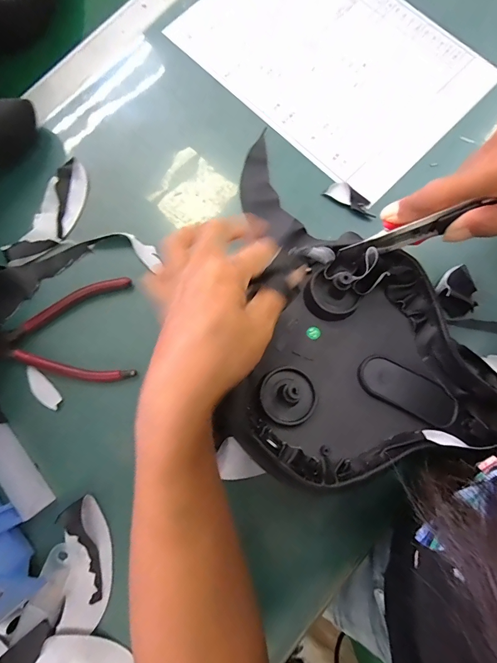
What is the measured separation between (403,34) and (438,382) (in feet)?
1.22

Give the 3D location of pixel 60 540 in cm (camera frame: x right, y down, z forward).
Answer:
(-15.3, 17.0, 28.9)

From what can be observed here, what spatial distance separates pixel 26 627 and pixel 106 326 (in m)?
0.24

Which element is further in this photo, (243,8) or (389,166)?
(243,8)

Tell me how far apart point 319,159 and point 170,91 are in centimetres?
17.4

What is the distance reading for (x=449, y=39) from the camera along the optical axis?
371 mm

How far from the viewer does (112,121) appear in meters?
0.37

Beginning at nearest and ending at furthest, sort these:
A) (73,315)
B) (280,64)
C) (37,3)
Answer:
(73,315)
(280,64)
(37,3)

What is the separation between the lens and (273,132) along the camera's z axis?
0.36 metres

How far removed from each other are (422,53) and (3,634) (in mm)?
653

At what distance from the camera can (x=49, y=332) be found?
0.32m

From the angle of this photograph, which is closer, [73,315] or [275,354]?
[275,354]

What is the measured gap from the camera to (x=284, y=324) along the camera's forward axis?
27.5 centimetres

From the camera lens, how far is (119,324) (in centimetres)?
32.2

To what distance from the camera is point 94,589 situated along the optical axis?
287 mm

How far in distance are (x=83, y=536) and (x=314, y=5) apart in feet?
1.90

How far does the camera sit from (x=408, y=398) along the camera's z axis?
256mm

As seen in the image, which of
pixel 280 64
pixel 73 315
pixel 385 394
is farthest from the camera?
pixel 280 64

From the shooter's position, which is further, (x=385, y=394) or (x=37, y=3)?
(x=37, y=3)

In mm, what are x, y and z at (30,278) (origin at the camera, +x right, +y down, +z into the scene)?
(-206, -50, 334)

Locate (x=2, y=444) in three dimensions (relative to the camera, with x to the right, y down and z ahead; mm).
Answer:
(-210, 96, 302)

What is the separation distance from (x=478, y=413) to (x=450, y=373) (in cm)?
3.8

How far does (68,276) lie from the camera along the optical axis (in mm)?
335
